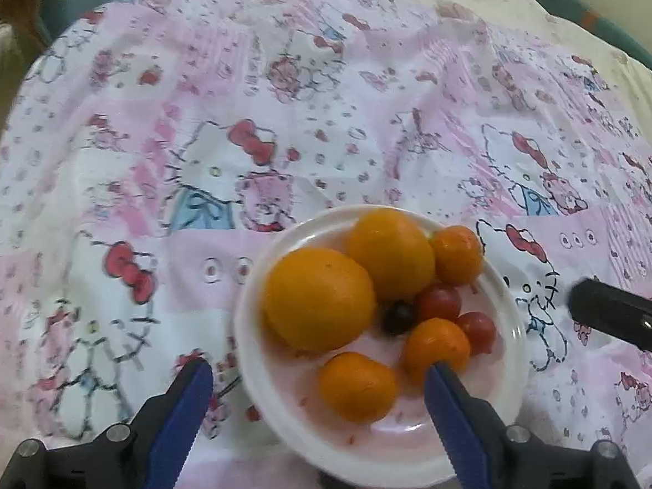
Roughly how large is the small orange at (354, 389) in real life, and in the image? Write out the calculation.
Real span: about 3.6 cm
Edges: (341, 417), (370, 358)
Span in the image = sqrt((370 - 341)^2 + (417 - 358)^2) = 66 px
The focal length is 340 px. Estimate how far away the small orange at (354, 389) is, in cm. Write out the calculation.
Distance from the camera = focal length * real span / span in the image = 340 * 3.6 / 66 = 18.5 cm
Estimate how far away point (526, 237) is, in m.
0.27
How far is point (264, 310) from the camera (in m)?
0.20
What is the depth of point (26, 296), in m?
0.19
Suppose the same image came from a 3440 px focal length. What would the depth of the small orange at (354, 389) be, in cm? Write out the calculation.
Distance from the camera = focal length * real span / span in the image = 3440 * 3.6 / 66 = 187.6 cm
